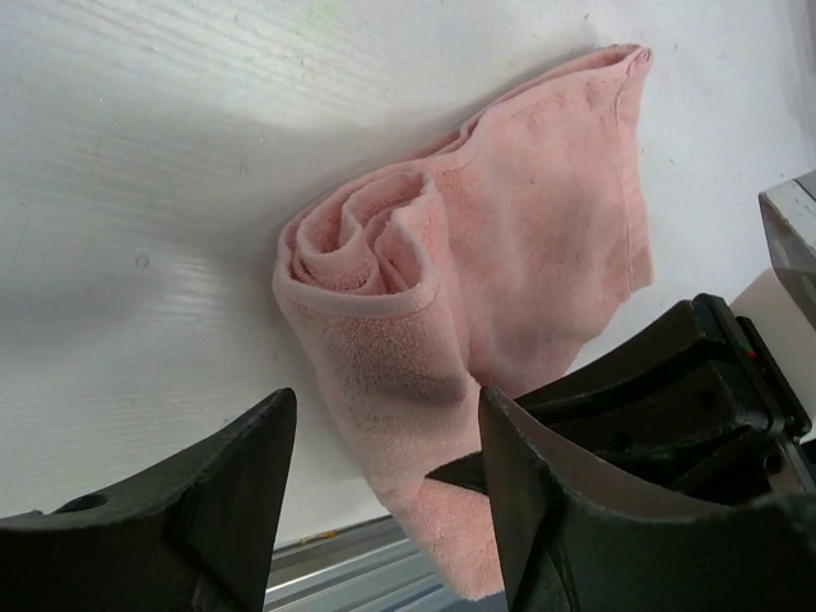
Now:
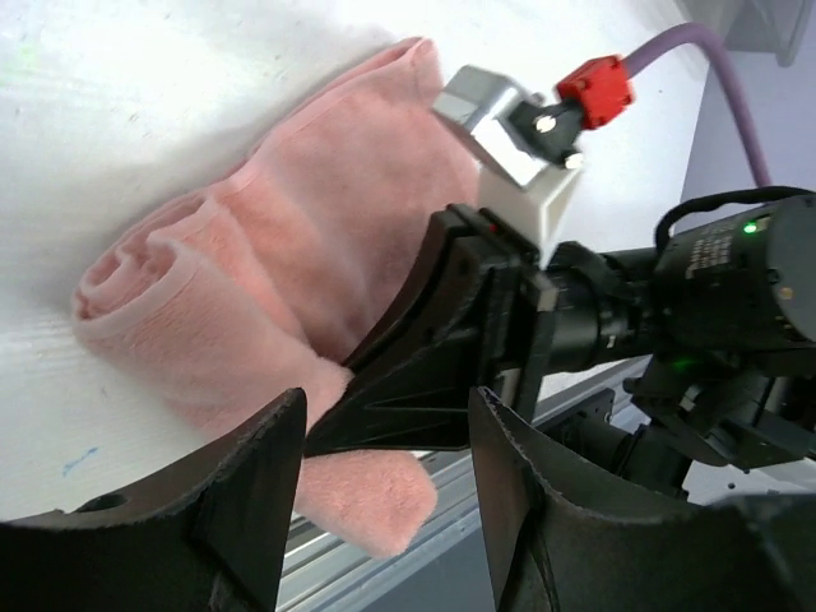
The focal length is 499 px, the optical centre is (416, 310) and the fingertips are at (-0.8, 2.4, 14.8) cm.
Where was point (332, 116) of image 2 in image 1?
[541, 108]
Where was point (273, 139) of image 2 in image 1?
[487, 120]
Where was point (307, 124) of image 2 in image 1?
[519, 111]
